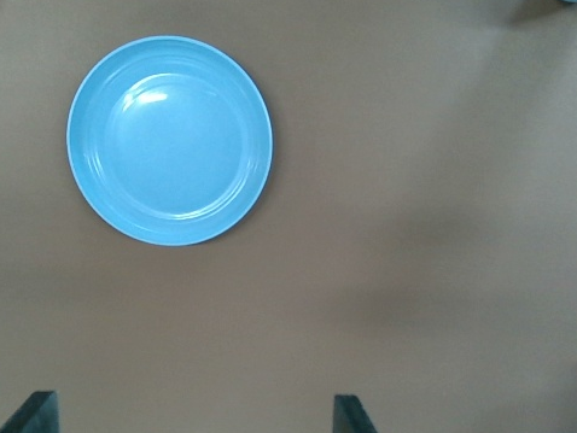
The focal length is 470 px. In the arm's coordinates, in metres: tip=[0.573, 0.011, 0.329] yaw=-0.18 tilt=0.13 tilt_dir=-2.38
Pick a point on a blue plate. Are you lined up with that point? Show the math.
Blue plate: pixel (170, 124)
Where the gripper would land: (241, 224)
Error right in the picture ≈ -0.068 m
Error up in the picture ≈ 0.101 m
Picture right, in the arm's axes = (cos(yaw), sin(yaw)) = (cos(-0.18), sin(-0.18)) = (0.984, -0.179)
Picture up, in the arm's axes = (-sin(yaw), cos(yaw)) = (0.179, 0.984)
Move = error right × picture right + error up × picture up = -0.068 × (0.984, -0.179) + 0.101 × (0.179, 0.984) = (-0.049, 0.112) m
New position = tip + move = (0.573, 0.011) + (-0.049, 0.112) = (0.524, 0.123) m
Length of the move = √((-0.049)² + 0.112²) = 0.122 m
Lined up (within 0.02 m)? 0.122 ≥ 0.02, so no
